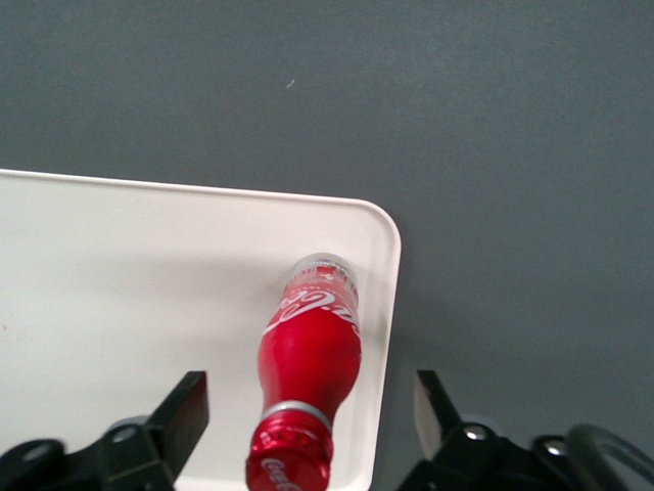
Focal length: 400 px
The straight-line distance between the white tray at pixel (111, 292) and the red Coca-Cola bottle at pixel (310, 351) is 0.210 m.
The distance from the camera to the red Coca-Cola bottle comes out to 0.156 m.
